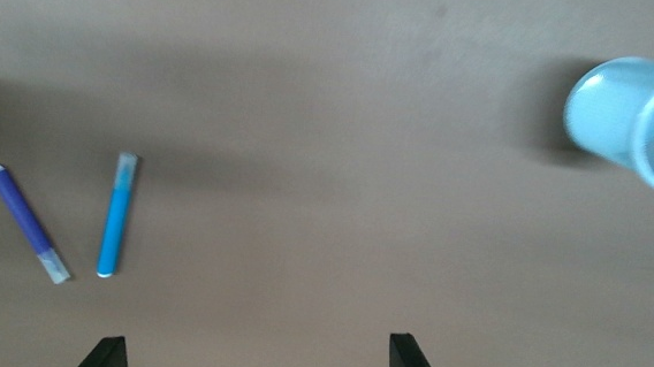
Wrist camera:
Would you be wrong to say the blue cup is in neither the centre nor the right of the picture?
Yes
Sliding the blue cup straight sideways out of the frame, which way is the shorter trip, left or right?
Right
